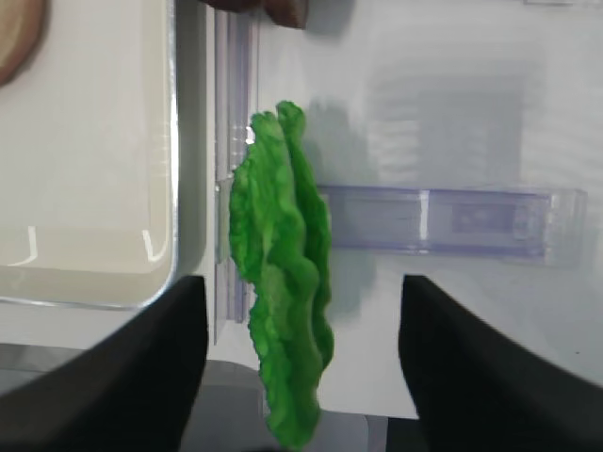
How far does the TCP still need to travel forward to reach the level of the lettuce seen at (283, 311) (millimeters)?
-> 24 mm
